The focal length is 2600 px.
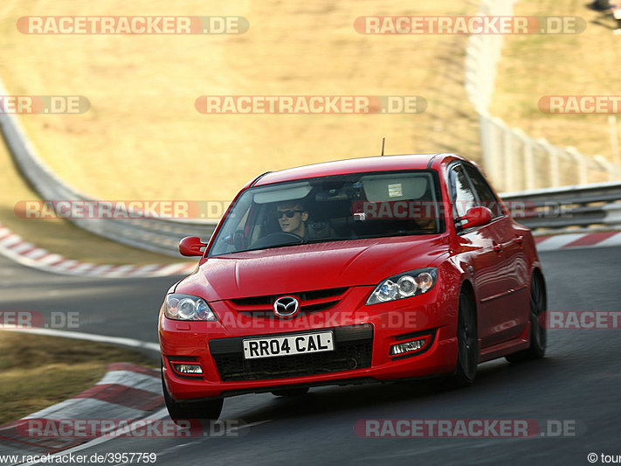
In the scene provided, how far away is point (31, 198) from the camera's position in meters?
67.4

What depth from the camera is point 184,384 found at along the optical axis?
15960 mm

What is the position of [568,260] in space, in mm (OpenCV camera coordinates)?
(3421, 360, 34504)

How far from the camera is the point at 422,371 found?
601 inches

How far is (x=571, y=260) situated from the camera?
34348 millimetres

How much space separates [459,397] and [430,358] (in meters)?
0.34

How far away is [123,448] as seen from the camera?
50.6 ft

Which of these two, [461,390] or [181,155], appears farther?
[181,155]

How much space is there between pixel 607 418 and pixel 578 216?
28704mm

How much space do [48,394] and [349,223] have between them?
494 centimetres

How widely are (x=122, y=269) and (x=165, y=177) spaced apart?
25.0 meters

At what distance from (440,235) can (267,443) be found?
113 inches

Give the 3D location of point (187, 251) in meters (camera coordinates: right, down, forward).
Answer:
(-0.87, 0.13, 18.31)

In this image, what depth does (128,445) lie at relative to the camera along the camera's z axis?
15.7 m

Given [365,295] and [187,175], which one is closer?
[365,295]

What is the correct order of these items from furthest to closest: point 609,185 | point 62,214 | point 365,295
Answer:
point 62,214
point 609,185
point 365,295

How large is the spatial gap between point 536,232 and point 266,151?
35.7m

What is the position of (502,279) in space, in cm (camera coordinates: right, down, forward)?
(131, 32, 1774)

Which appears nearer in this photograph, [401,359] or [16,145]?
[401,359]

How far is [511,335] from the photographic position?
59.2 feet

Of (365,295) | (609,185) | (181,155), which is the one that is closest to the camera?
(365,295)

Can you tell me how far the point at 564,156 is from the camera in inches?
1799

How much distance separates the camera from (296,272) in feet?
50.9
